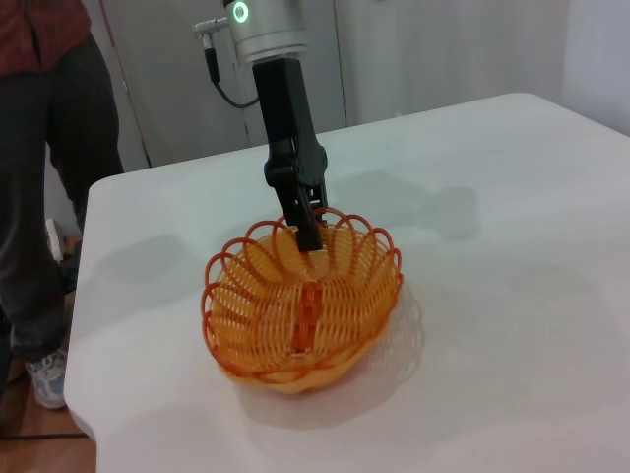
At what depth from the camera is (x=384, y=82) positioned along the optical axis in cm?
159.8

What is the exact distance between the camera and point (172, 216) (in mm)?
632

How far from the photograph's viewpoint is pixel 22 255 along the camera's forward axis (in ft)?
4.389

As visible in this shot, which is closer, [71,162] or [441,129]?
[441,129]

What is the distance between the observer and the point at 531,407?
1.217ft

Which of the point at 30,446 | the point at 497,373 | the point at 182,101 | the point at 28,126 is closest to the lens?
the point at 497,373

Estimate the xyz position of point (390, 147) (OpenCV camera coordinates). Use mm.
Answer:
(86, -114, 743)

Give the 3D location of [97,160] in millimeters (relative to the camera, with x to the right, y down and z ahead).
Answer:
(-527, -185, 1417)

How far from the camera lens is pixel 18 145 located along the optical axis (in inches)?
47.50

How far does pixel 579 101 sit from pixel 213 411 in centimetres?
66.0

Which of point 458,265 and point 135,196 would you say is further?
point 135,196

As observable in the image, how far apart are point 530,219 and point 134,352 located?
370 millimetres

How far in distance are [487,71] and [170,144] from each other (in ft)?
4.166

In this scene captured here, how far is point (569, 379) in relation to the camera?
388 millimetres

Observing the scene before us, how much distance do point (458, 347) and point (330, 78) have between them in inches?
69.72

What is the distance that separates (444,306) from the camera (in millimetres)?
462

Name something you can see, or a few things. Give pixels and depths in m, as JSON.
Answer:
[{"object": "standing person", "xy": [24, 182], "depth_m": 1.249}]

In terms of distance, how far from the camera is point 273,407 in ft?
1.272
